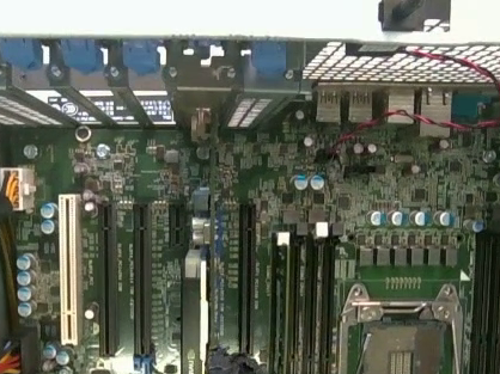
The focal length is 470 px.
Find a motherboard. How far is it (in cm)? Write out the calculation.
Position in the image: (181, 225)
Opposite edges: (18, 265), (475, 270)
Apparent span = sqrt((475 - 18)^2 + (270 - 265)^2) = 457 px
Physical span: about 27.2 cm
Distance from the camera = focal length * physical span / apparent span = 470 * 27.2 / 457 = 28.0 cm
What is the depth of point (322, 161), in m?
0.277
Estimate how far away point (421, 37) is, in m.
0.127
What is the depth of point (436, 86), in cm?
24.2
